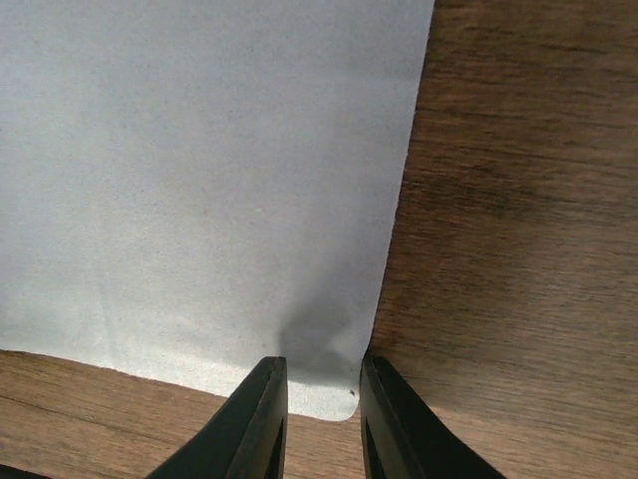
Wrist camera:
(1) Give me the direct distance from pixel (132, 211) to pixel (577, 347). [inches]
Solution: 4.0 inches
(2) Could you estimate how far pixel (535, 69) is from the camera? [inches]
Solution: 2.4 inches
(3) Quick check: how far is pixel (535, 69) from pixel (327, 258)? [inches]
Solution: 2.0 inches
